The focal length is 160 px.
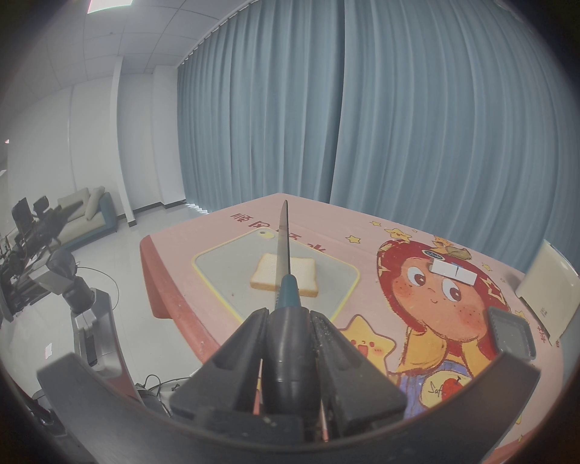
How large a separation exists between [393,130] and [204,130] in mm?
2198

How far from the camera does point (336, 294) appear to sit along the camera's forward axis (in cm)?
21.8

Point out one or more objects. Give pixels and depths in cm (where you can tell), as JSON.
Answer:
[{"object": "bread", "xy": [265, 275], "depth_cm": 23.1}, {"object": "dark tray", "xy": [511, 331]}, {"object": "knife", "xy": [283, 238]}]

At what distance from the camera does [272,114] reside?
1.161 meters

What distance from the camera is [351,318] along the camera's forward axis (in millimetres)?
182

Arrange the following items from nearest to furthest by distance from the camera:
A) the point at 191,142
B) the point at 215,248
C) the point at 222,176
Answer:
the point at 215,248 < the point at 222,176 < the point at 191,142

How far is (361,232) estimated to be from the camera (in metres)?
0.407

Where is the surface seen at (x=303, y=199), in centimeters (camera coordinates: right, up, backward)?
(5.6, 13.8, -65.4)

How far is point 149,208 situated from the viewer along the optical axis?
2.574 meters

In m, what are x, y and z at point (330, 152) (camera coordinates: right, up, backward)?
(0.275, 0.545, -0.981)

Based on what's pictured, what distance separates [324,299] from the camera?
209 mm

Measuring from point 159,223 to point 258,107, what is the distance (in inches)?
88.94

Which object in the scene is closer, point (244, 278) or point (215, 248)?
point (244, 278)

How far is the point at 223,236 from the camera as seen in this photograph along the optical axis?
0.355 m

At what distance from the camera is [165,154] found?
7.459ft

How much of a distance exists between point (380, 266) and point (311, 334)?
271mm

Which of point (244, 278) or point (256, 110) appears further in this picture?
point (256, 110)

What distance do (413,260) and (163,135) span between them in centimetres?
368.2
